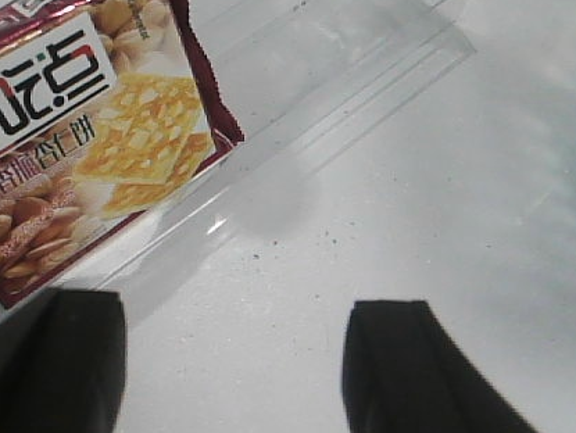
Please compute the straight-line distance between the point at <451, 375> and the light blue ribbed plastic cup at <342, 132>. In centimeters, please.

Not in frame.

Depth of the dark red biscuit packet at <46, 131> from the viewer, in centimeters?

Approx. 26.7 cm.

